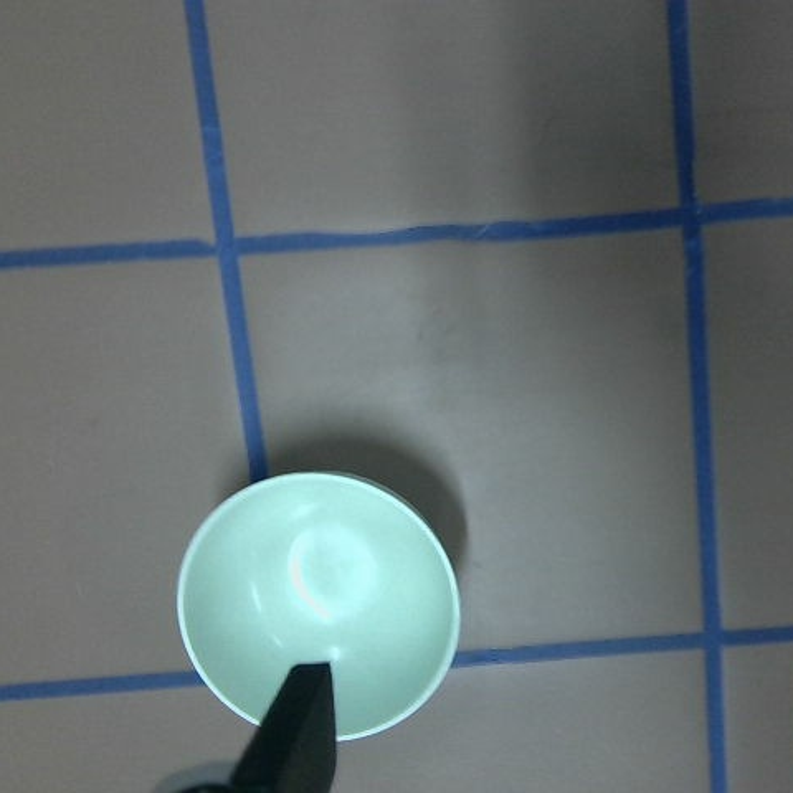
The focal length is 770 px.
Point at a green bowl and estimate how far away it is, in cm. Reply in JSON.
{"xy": [313, 569], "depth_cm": 41.5}
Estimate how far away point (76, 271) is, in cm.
39.8
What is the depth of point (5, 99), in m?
0.383
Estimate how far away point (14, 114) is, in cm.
38.4
